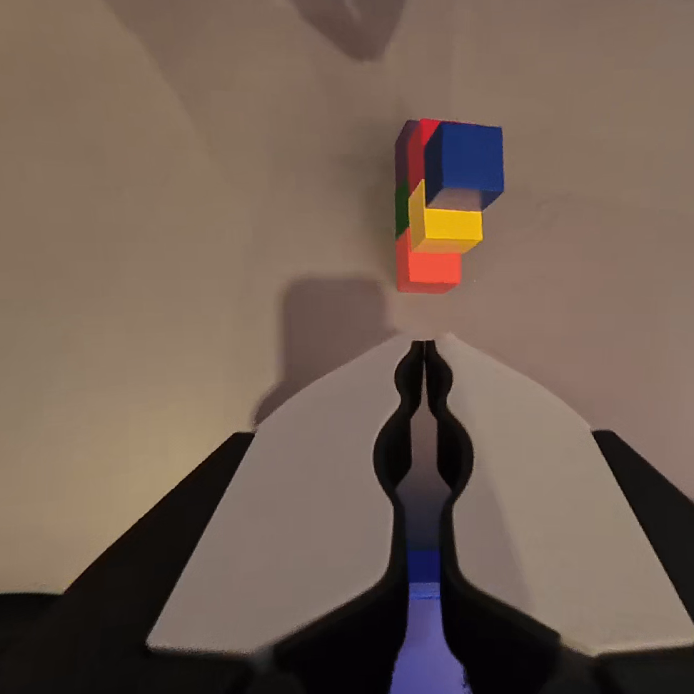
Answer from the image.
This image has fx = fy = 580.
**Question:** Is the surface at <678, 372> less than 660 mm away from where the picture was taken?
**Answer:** Yes

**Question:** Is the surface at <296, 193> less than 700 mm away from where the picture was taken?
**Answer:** Yes

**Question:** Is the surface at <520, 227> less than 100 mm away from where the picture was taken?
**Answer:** No

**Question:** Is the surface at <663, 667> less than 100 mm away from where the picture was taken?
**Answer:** Yes

